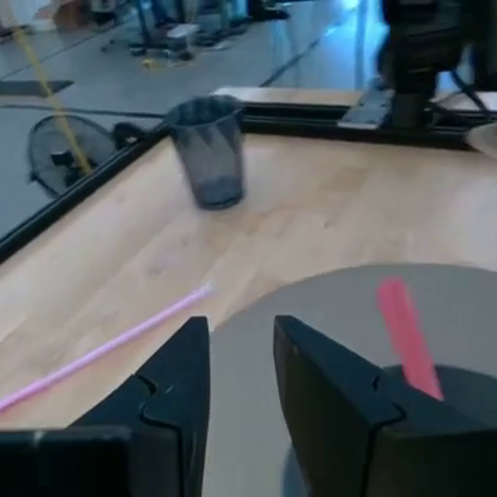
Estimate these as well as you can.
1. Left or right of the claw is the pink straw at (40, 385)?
For the pink straw at (40, 385), it's left.
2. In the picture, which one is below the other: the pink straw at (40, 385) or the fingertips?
In the picture, the pink straw at (40, 385) is below the fingertips.
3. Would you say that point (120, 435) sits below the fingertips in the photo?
Yes.
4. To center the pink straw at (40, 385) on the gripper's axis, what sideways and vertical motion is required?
You'd move 5.7 in to the left and 7.1 in down.
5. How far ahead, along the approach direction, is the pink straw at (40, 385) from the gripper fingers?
About 8.8 in along the axis.
